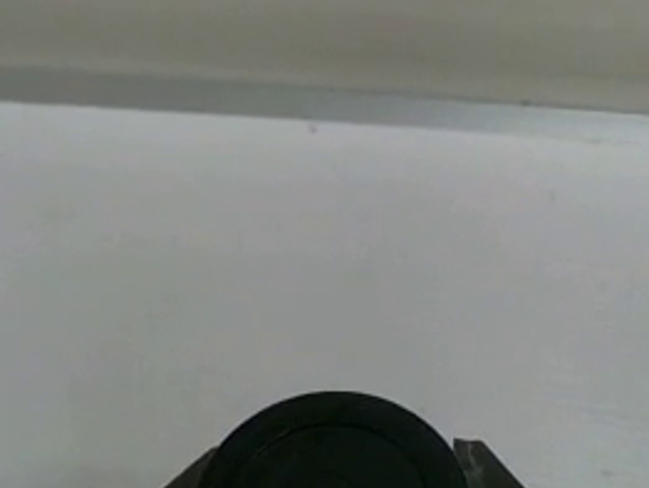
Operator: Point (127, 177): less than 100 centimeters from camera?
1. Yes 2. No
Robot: 1
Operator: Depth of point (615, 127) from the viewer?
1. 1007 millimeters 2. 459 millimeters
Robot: 2
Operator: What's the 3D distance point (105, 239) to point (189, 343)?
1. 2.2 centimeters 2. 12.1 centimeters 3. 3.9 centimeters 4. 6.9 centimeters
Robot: 4
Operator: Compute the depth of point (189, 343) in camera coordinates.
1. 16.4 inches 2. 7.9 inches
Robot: 1
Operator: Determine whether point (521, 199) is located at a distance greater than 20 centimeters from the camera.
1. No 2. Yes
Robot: 2
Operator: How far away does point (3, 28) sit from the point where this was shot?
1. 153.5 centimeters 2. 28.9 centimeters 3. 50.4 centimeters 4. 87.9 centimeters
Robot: 3
